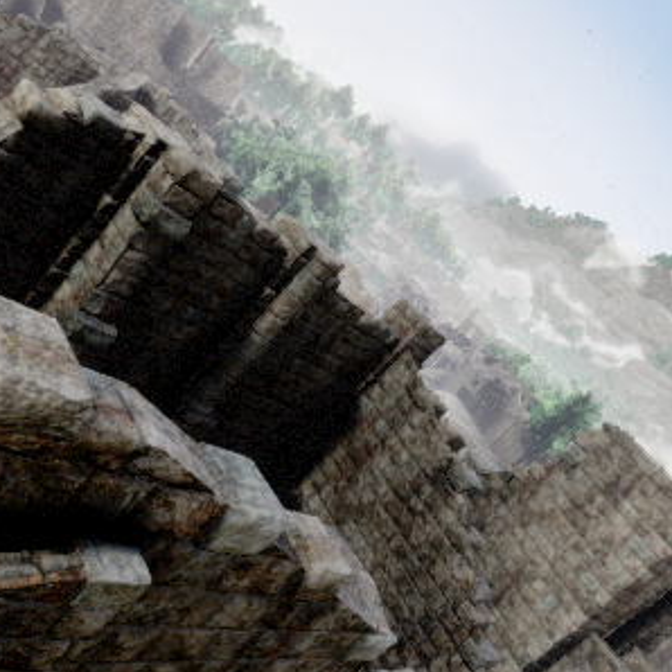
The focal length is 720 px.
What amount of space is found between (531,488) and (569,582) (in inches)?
128

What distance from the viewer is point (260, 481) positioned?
560 centimetres

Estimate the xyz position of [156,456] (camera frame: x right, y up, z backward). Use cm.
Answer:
(-107, -74, -428)

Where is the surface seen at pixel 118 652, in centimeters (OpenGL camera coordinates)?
(-173, -254, -547)

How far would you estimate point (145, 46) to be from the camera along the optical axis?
76.9 m

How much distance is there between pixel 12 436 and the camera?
357 centimetres

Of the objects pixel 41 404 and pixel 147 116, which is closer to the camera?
pixel 41 404

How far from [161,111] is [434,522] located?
2910cm

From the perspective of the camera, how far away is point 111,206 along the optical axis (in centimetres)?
1346

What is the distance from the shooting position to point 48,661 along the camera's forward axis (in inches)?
172

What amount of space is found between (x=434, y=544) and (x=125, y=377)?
846 centimetres

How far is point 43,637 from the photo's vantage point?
4.17 m

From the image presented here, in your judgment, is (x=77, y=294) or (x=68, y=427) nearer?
(x=68, y=427)

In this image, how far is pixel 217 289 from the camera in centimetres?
1621

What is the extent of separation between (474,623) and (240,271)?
9.72m

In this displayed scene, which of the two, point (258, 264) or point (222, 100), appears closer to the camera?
point (258, 264)

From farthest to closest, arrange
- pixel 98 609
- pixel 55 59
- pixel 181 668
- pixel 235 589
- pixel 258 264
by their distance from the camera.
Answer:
pixel 55 59, pixel 258 264, pixel 181 668, pixel 235 589, pixel 98 609

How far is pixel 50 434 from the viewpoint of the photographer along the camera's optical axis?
3673mm

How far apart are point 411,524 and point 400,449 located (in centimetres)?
208

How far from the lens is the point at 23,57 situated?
28.8 meters

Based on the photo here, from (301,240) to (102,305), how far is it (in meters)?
4.87

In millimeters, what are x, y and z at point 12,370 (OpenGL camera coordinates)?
(-1512, -185, -3422)

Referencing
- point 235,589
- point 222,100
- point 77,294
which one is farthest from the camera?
point 222,100
